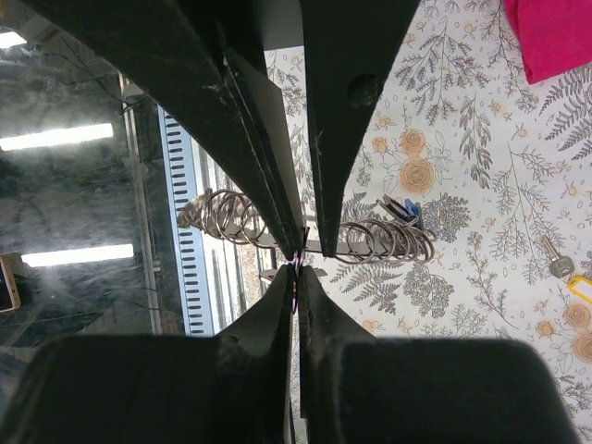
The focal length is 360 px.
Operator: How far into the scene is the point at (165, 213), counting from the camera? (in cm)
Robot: 47.7cm
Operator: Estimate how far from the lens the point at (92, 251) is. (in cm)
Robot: 49.8cm
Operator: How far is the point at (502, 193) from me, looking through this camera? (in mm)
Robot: 421mm
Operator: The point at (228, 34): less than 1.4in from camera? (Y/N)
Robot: N
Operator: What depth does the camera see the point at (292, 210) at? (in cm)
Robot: 12.2cm
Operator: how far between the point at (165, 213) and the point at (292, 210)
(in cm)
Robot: 39.6cm
